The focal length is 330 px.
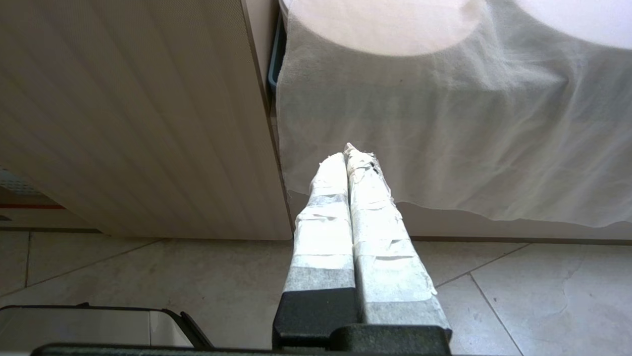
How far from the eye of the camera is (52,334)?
1.380 feet

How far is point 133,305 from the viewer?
0.672 m

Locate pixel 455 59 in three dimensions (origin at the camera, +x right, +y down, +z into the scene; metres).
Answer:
(0.146, -0.124, 0.333)

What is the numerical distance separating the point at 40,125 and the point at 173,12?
26.1cm

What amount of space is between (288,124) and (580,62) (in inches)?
12.81

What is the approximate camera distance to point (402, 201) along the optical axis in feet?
1.723

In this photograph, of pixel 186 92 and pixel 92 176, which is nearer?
pixel 186 92

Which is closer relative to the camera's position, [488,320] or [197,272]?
[488,320]

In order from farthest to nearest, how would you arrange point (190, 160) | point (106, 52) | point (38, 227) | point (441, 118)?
point (38, 227) → point (190, 160) → point (441, 118) → point (106, 52)

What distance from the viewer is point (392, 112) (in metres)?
0.365

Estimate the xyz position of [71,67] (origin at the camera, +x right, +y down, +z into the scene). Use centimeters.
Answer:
(-23.2, -10.5, 30.4)

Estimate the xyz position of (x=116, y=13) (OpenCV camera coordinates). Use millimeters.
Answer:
(-160, -131, 257)

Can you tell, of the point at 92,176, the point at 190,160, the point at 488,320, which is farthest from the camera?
the point at 488,320

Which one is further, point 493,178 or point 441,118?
point 493,178

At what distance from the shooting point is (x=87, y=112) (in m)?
0.360

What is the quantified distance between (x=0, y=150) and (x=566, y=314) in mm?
1003

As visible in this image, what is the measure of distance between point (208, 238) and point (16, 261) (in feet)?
1.431

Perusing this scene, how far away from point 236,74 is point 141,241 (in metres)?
0.602

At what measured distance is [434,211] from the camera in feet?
1.872

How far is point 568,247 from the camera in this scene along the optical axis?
706 mm

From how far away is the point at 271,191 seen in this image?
50.6 centimetres

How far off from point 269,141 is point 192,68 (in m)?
0.127

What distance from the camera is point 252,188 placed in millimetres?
501
